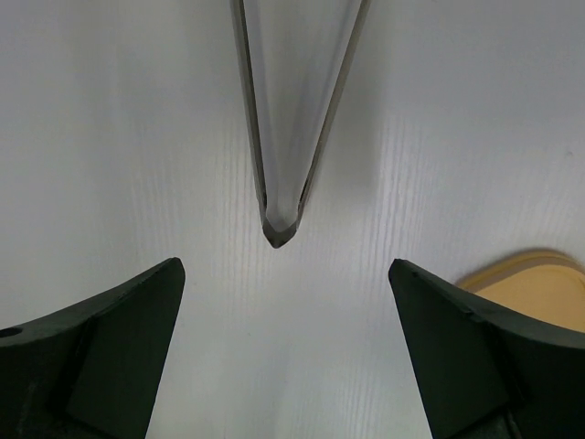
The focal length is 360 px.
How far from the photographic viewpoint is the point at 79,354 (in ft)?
0.25

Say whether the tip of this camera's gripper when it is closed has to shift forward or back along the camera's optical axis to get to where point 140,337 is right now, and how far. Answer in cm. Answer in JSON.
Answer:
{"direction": "back", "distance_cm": 4.4}

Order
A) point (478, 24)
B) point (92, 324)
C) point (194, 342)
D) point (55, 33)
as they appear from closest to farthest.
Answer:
point (92, 324) → point (478, 24) → point (55, 33) → point (194, 342)

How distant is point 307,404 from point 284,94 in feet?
0.78

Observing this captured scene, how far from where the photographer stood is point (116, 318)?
9.1 centimetres

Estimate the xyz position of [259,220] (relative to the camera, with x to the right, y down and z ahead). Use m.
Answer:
(-0.023, -0.001, 0.241)

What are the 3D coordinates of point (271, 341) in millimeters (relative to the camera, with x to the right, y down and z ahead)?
(-17, 91, 272)

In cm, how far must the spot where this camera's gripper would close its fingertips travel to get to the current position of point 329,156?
9.8

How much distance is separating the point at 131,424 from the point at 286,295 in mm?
163

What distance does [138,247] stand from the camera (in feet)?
0.84

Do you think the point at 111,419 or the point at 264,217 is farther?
the point at 264,217

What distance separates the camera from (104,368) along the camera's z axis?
0.09 metres

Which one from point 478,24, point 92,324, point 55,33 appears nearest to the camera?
point 92,324

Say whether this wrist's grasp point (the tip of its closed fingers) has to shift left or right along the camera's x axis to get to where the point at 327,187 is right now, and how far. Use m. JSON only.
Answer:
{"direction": "right", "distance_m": 0.024}

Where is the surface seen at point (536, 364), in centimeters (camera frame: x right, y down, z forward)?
(4.4, 2.6, 6.4)

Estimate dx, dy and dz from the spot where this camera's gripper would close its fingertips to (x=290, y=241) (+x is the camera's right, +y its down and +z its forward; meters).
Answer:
(-0.001, -0.006, 0.094)

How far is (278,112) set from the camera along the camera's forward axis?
0.22 meters

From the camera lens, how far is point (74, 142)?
0.767 ft

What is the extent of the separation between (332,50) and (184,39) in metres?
0.09

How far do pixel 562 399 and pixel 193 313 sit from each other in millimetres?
246

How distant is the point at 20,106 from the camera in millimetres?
229

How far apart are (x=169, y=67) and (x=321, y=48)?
0.299 feet

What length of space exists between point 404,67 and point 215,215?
0.488ft

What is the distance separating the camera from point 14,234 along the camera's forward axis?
261 mm

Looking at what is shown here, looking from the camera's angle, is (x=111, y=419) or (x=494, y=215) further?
(x=494, y=215)

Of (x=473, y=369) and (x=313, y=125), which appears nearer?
(x=473, y=369)

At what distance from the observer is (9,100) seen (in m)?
0.23
